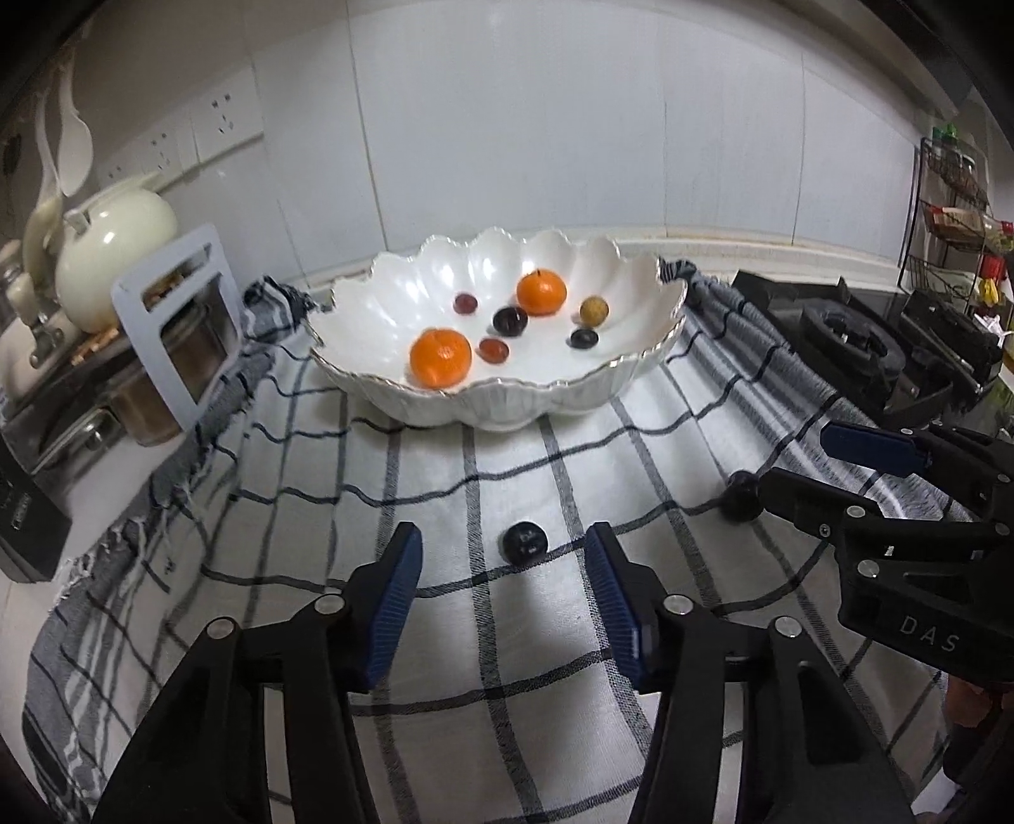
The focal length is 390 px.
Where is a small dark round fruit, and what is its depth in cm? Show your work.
Pixel: (526, 542)
Opposite edges: (503, 553), (543, 530)
Apparent size = sqrt((543 - 503)^2 + (553 - 530)^2) = 46 px
Actual size ≈ 2.2 cm
Distance from the camera = focal length * actual size / apparent size = 390 * 2.2 / 46 = 18.7 cm
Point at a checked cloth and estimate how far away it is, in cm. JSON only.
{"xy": [505, 710], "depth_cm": 13.2}
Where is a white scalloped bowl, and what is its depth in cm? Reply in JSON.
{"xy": [406, 296], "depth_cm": 34.8}
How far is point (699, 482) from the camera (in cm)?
20.5
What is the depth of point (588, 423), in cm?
25.3
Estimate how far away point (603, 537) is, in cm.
10.7
